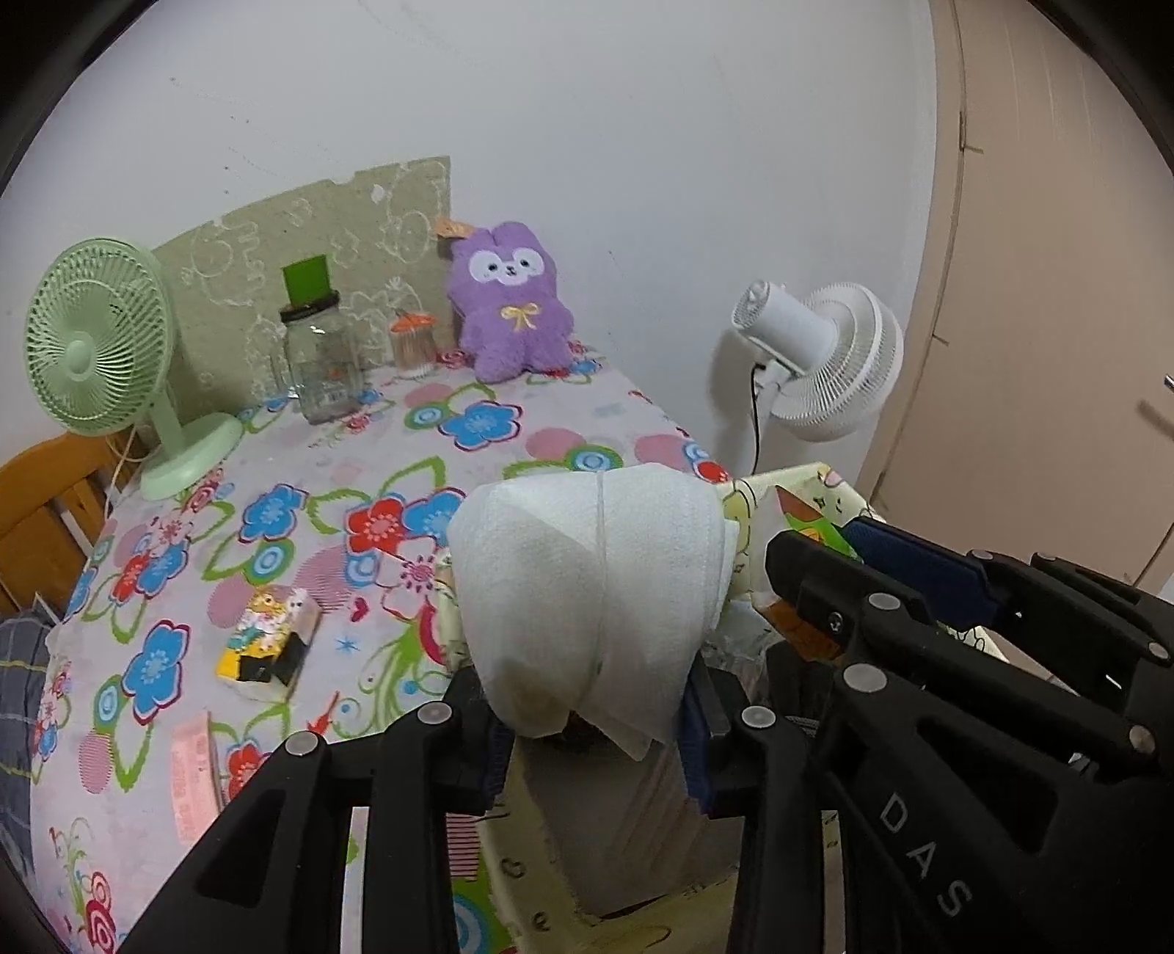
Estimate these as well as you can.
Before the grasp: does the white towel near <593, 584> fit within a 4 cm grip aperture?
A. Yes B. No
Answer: B.
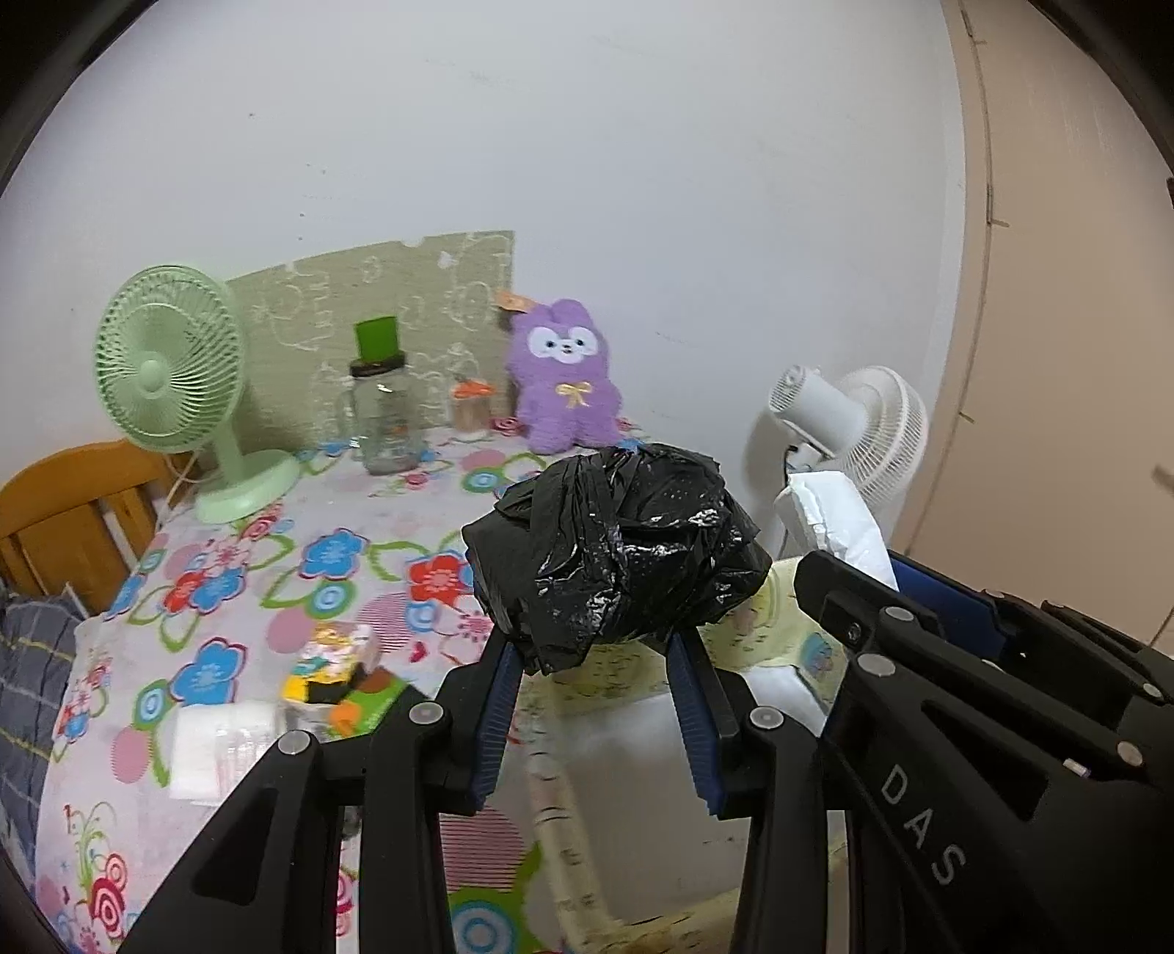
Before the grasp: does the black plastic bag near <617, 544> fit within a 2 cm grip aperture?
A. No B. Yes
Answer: A.
